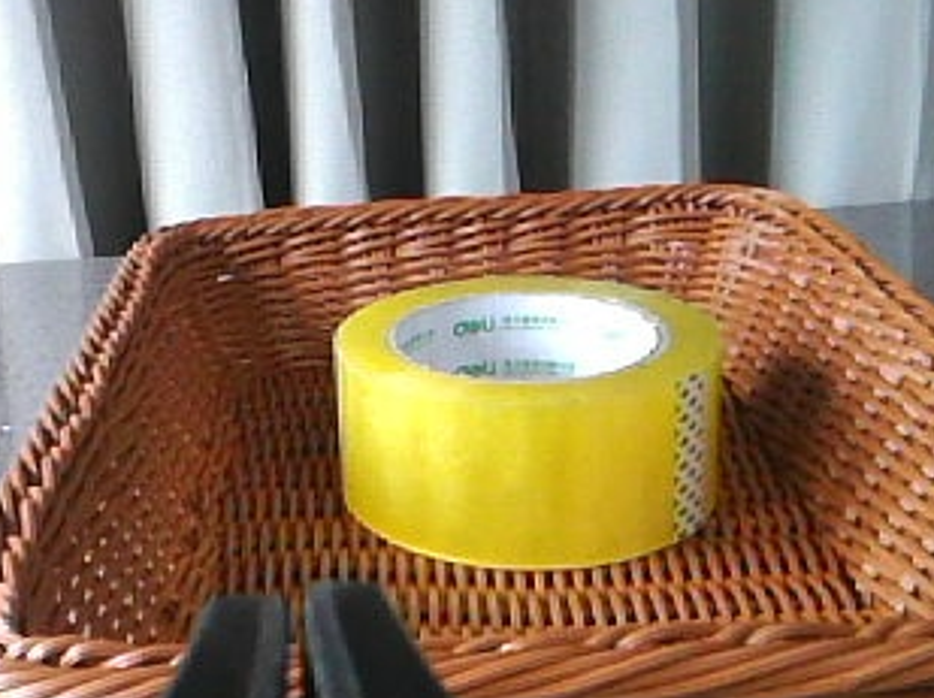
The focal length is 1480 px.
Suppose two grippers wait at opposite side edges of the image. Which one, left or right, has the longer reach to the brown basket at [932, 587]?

left

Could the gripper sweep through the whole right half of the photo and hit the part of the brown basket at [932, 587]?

yes

